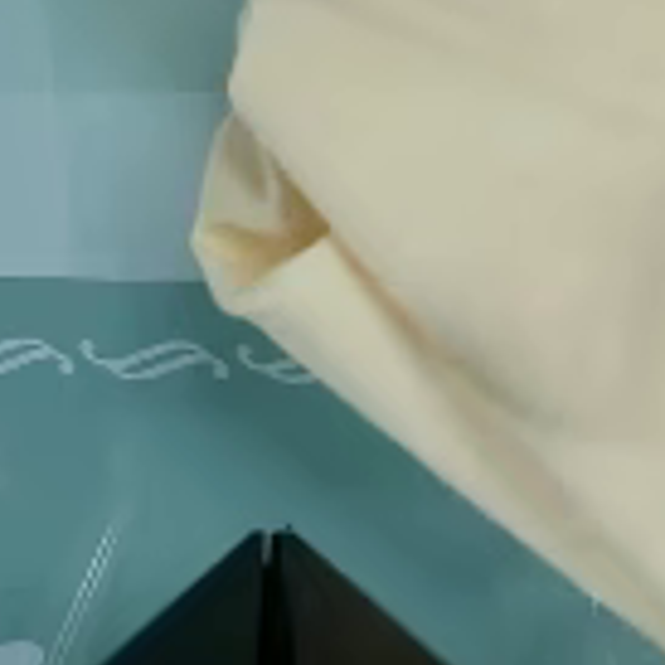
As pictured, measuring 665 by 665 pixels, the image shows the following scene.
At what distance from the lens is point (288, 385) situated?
0.26 m

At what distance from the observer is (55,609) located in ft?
0.97

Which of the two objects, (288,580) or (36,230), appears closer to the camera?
(288,580)

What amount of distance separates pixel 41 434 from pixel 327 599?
134 millimetres

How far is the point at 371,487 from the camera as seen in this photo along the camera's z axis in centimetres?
27.4

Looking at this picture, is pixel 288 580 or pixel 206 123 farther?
pixel 206 123

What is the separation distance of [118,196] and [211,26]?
43 millimetres

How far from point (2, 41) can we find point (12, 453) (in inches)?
4.09

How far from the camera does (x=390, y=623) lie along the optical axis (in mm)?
153

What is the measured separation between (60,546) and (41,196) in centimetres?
9.7

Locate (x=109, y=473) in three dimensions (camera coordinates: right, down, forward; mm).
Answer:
(-56, 35, 277)

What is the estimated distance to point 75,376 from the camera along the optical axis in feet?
0.87

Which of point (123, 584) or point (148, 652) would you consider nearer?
point (148, 652)

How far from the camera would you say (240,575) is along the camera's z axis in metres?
0.17

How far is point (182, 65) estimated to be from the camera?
23.0 cm

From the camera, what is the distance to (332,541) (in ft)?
0.92

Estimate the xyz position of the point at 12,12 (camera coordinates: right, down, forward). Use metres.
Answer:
(-0.066, -0.066, 0.226)

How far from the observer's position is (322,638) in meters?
0.15

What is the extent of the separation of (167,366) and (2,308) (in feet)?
0.14

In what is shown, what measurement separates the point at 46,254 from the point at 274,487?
8.0 centimetres

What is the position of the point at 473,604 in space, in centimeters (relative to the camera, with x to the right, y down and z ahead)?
(3.6, 7.0, 28.6)
